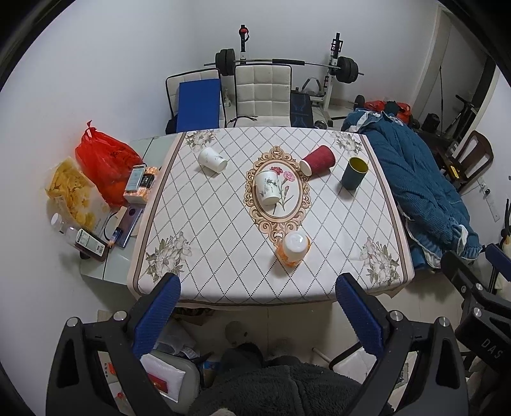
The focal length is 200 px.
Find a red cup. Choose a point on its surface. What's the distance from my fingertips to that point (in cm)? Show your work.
Where the fingertips would meet: pixel (256, 269), depth ≈ 13.1 cm
Red cup: pixel (318, 160), depth ≈ 63.0 cm
Ahead = object depth − fingertip depth = 63.0 − 13.1 = 49.9 cm
Right of the fingertips ≈ 21.1 cm
Down from the fingertips ≈ -23.2 cm
Distance = √(ahead² + right² + down²) = √(49.9² + 21.1² + (-23.2)²) = 58.9 cm
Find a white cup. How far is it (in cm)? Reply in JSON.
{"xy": [212, 159], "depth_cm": 65.4}
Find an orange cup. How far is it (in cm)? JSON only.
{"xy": [294, 248], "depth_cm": 45.4}
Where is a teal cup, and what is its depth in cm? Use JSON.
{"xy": [354, 173], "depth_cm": 57.2}
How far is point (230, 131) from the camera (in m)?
0.819
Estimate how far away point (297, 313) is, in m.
1.116
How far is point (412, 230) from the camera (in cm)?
105.3
